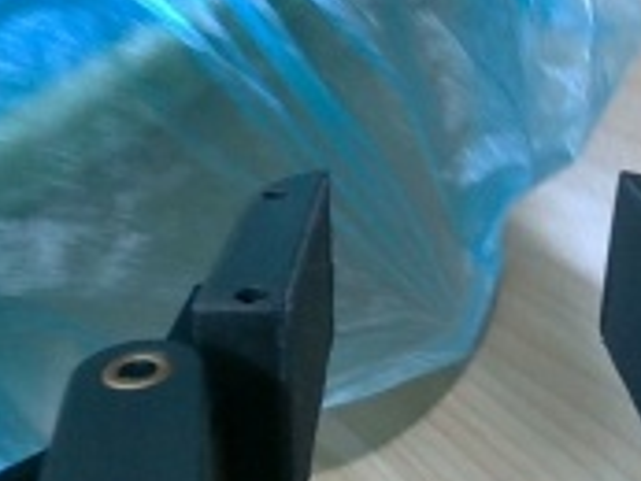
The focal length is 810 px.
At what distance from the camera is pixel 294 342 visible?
0.262 feet

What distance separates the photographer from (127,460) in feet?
0.208

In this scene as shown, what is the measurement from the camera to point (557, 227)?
30.3cm

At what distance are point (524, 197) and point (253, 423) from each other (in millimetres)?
254

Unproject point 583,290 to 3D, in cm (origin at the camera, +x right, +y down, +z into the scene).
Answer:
(9.5, 1.8, 28.5)

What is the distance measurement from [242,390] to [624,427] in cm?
21.0

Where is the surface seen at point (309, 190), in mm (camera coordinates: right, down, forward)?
(-1, -7, 106)

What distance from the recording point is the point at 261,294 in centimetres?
7.9

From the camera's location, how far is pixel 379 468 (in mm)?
279

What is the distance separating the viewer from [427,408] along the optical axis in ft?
0.929

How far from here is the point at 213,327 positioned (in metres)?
0.077

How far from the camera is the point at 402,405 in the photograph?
0.288 metres

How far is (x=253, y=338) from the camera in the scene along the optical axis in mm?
76

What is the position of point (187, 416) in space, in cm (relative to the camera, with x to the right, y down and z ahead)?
(-1.1, 1.4, 6.8)
